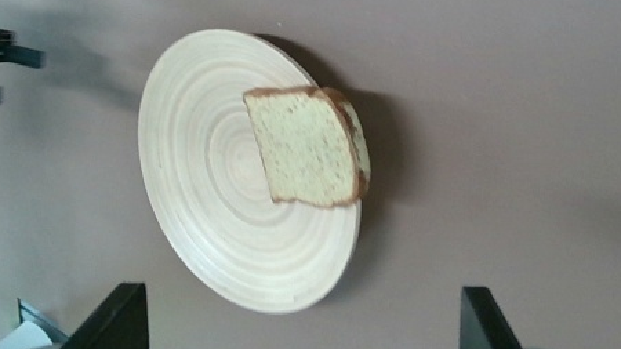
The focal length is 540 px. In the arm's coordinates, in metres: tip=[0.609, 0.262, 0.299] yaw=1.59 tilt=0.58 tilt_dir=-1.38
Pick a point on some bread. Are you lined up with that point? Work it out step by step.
Bread: at (308, 128)
Where the gripper would land: (534, 110)
Error right in the picture ≈ -0.171 m
Error up in the picture ≈ -0.024 m
Picture right, in the arm's axes = (cos(yaw), sin(yaw)) = (cos(1.59), sin(1.59)) = (-0.019, 1.000)
Picture up, in the arm's axes = (-sin(yaw), cos(yaw)) = (-1.000, -0.019)
Move = error right · picture right + error up · picture up = -0.171 · (-0.019, 1.000) + (-0.024) · (-1.000, -0.019) = (0.027, -0.171) m
New position = tip + move = (0.609, 0.262) + (0.027, -0.171) = (0.636, 0.091) m
Length of the move = √(0.027² + (-0.171)²) = 0.173 m
Lined up (within 0.02 m)? 0.173 ≥ 0.02, so no
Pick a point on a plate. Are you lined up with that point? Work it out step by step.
Plate: at (268, 255)
Where the gripper would land: (534, 110)
Error right in the picture ≈ -0.258 m
Error up in the picture ≈ -0.182 m
Picture right, in the arm's axes = (cos(yaw), sin(yaw)) = (cos(1.59), sin(1.59)) = (-0.019, 1.000)
Picture up, in the arm's axes = (-sin(yaw), cos(yaw)) = (-1.000, -0.019)
Move = error right · picture right + error up · picture up = -0.258 · (-0.019, 1.000) + (-0.182) · (-1.000, -0.019) = (0.187, -0.255) m
New position = tip + move = (0.609, 0.262) + (0.187, -0.255) = (0.796, 0.007) m
Length of the move = √(0.187² + (-0.255)²) = 0.316 m
Lined up (within 0.02 m)? 0.316 ≥ 0.02, so no
